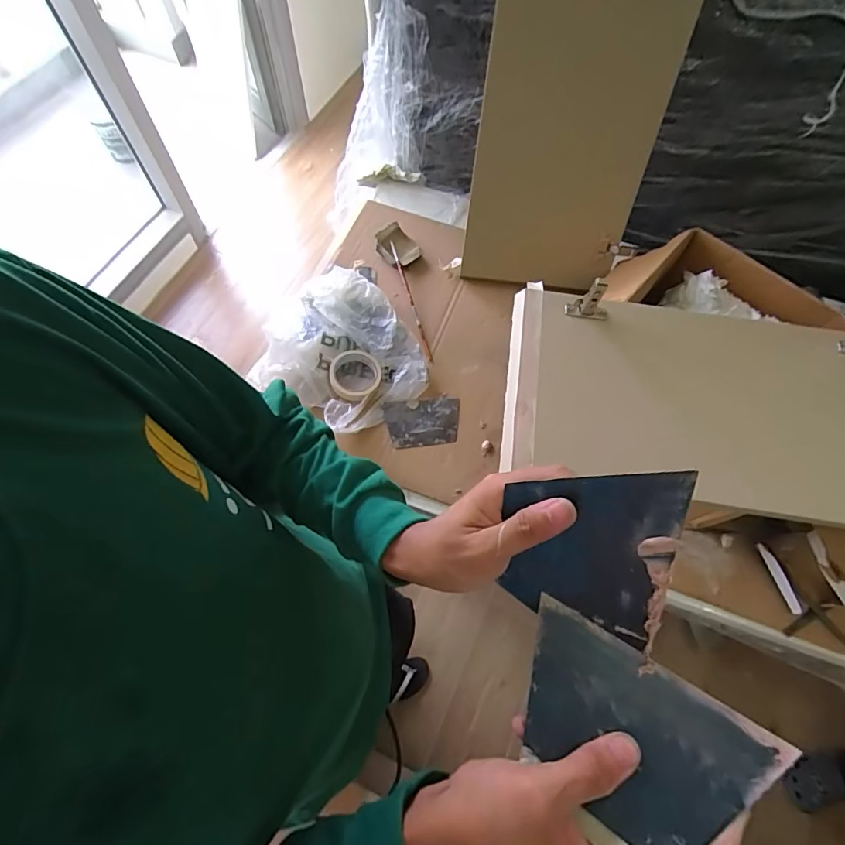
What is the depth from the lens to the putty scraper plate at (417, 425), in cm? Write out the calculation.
Edge pixels: (384, 422), (459, 413)
Actual size across the line of sight ≈ 14.2 cm
Size in pixels = √((459 − 384)² + (422 − 413)²) = 76 px
Focal length ≈ 460 px
Depth = focal length × actual size ÷ size in pixels = 460 × 14.2 ÷ 76 = 85.9 cm
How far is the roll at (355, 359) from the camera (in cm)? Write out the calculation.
Edge pixels: (328, 376), (382, 376)
Actual size across the line of sight ≈ 10.3 cm
Size in pixels = 382 − 328 = 54 px
Depth = focal length × actual size ÷ size in pixels = 460 × 10.3 ÷ 54 = 87.7 cm
